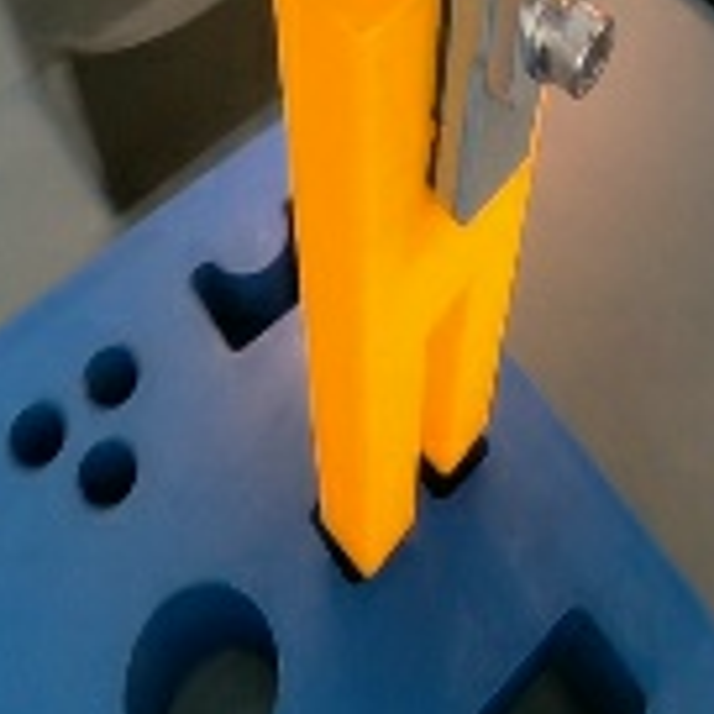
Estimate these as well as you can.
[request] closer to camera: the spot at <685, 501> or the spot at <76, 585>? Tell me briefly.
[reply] The spot at <76, 585>, I think.
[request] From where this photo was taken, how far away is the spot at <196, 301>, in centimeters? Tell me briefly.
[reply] It's roughly 28.4 cm from the lens.
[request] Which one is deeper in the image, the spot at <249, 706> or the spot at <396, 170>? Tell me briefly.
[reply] the spot at <249, 706>
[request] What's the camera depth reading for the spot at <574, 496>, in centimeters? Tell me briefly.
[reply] Depth: 25.2 cm.
